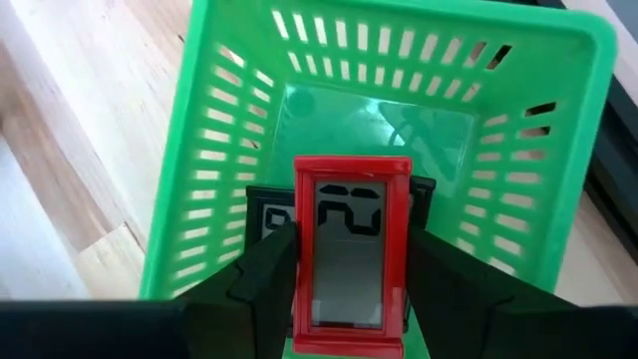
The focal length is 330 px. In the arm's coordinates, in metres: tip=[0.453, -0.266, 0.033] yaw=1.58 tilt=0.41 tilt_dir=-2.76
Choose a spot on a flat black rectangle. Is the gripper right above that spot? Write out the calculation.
Flat black rectangle: at (266, 215)
Spot straight below the gripper: (350, 236)
Gap right in the image ≈ -0.036 m
Gap up in the image ≈ 0.004 m
Image right, in the arm's axes = (cos(yaw), sin(yaw)) = (cos(1.58), sin(1.58)) = (-0.009, 1.000)
Image up, in the arm's axes = (-sin(yaw), cos(yaw)) = (-1.000, -0.009)
Move = gap right × image right + gap up × image up = -0.036 × (-0.009, 1.000) + 0.004 × (-1.000, -0.009) = (-0.004, -0.036) m
New position = tip + move = (0.453, -0.266) + (-0.004, -0.036) = (0.449, -0.302) m
Length of the move = √((-0.004)² + (-0.036)²) = 0.036 m
Lined up (within 0.02 m)? 0.036 ≥ 0.02, so no
